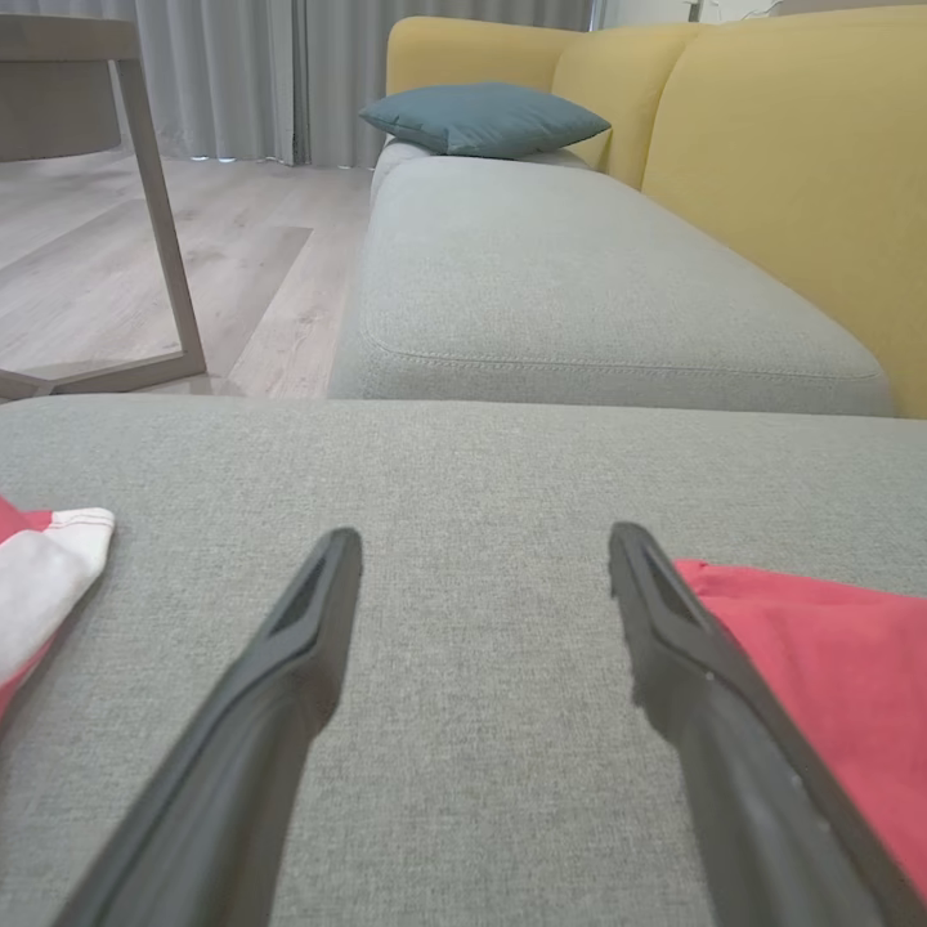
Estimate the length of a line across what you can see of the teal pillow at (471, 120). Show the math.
Real size ≈ 62.4 cm
Edges: (365, 120), (604, 120)
Apparent size = 604 - 365 = 239 px
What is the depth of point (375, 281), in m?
0.689
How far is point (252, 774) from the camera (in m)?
0.066
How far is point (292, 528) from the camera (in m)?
0.272
